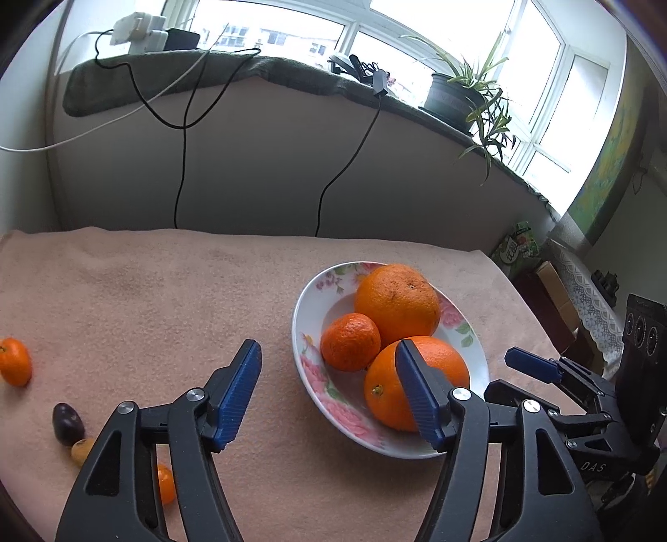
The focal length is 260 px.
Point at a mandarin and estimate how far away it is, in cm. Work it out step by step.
Location: (350, 342)
Opposite edges: (329, 365), (372, 321)
Apparent size = sqrt((372 - 329)**2 + (365 - 321)**2) = 62 px
Real size ~ 4.0 cm
Distance = focal length * real size / apparent size = 260 * 4.0 / 62 = 16.8 cm
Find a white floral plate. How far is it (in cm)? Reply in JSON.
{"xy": [308, 329], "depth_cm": 17.4}
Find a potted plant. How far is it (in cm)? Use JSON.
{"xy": [458, 96], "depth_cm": 38.4}
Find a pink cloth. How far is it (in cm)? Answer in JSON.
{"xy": [146, 292], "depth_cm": 17.1}
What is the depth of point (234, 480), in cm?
10.6
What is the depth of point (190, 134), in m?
0.269
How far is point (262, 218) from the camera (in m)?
0.402
